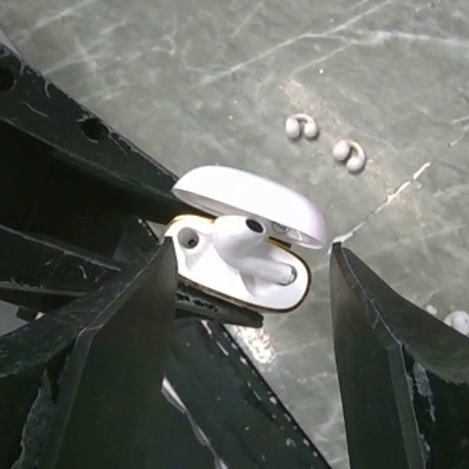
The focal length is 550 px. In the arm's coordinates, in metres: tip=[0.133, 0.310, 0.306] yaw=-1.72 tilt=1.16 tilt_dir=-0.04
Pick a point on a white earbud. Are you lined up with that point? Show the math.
White earbud: pixel (241, 245)
Where the gripper would land if lowered straight down: (278, 272)
Error right in the picture ≈ -0.011 m
Error up in the picture ≈ 0.008 m
Picture right, in the arm's axes = (cos(yaw), sin(yaw)) = (cos(-1.72), sin(-1.72)) = (-0.149, -0.989)
Picture up, in the arm's axes = (-sin(yaw), cos(yaw)) = (0.989, -0.149)
Move = error right × picture right + error up × picture up = -0.011 × (-0.149, -0.989) + 0.008 × (0.989, -0.149) = (0.010, 0.010) m
New position = tip + move = (0.133, 0.310) + (0.010, 0.010) = (0.143, 0.320) m
Distance to move = √(0.010² + 0.010²) = 0.014 m
Lined up (within 0.02 m)? 0.014 < 0.02, so yes
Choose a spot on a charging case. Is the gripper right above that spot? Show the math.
Charging case: pixel (213, 189)
Where the gripper would land if lowered straight down: (278, 272)
Error right in the picture ≈ -0.017 m
Error up in the picture ≈ 0.025 m
Picture right, in the arm's axes = (cos(yaw), sin(yaw)) = (cos(-1.72), sin(-1.72)) = (-0.149, -0.989)
Picture up, in the arm's axes = (-sin(yaw), cos(yaw)) = (0.989, -0.149)
Move = error right × picture right + error up × picture up = -0.017 × (-0.149, -0.989) + 0.025 × (0.989, -0.149) = (0.027, 0.013) m
New position = tip + move = (0.133, 0.310) + (0.027, 0.013) = (0.160, 0.323) m
Distance to move = √(0.027² + 0.013²) = 0.030 m
Lined up (within 0.02 m)? 0.030 ≥ 0.02, so no
